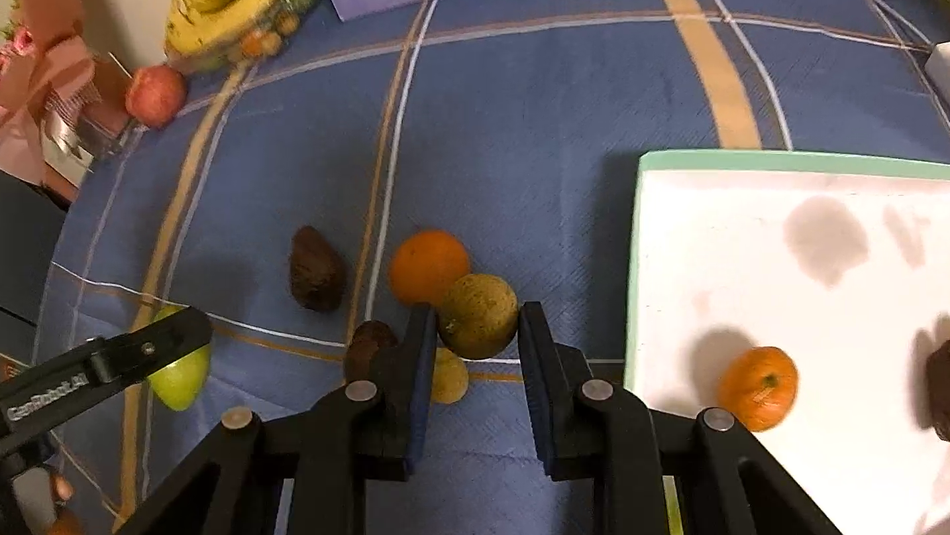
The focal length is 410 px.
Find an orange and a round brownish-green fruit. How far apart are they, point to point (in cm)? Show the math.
Orange: pixel (432, 261), depth ~ 18.1 cm
Round brownish-green fruit: pixel (479, 305), depth ~ 11.6 cm
Gap in the image plane ~ 2.1 cm
Depth gap = 18.1 - 11.6 = 6.5 cm
Distance = sqrt(gap in the image plane**2 + depth gap**2) = sqrt(2.1**2 + 6.5**2) = 6.8 cm
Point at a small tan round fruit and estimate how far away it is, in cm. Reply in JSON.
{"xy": [450, 384], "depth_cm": 16.6}
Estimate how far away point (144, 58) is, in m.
0.476
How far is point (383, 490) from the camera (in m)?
0.161
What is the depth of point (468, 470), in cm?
15.8
